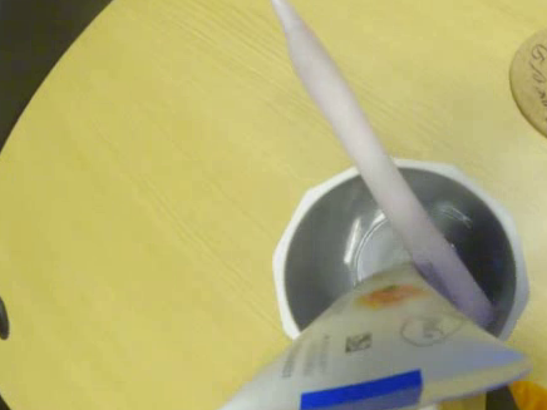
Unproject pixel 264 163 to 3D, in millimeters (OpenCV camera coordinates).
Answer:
(-9, -38, 323)

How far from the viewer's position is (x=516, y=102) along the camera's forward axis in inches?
9.57

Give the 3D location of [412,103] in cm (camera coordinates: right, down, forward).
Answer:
(10.1, -8.9, 27.9)

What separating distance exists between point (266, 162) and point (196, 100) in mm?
112

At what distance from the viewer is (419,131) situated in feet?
0.898

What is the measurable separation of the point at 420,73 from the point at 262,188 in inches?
6.37

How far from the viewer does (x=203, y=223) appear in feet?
1.114

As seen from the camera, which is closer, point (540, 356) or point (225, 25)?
point (540, 356)

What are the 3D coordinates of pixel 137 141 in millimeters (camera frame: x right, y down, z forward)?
(-146, -73, 396)

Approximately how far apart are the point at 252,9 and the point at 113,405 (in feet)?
1.616

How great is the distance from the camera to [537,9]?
0.244 metres

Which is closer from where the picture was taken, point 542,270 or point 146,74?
point 542,270

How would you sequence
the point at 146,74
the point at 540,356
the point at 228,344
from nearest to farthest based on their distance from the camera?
the point at 540,356, the point at 228,344, the point at 146,74

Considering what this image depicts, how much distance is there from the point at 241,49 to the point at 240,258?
219mm

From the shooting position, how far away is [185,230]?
348 mm

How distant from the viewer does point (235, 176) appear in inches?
13.11

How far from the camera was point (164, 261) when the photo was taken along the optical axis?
1.158ft

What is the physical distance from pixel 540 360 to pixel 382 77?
27.4 cm

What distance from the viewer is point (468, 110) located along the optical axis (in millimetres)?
259

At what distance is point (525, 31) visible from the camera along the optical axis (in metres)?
0.247

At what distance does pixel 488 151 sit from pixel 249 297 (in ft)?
0.729

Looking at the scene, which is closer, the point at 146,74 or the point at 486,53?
the point at 486,53

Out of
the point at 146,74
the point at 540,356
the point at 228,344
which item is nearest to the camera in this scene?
the point at 540,356
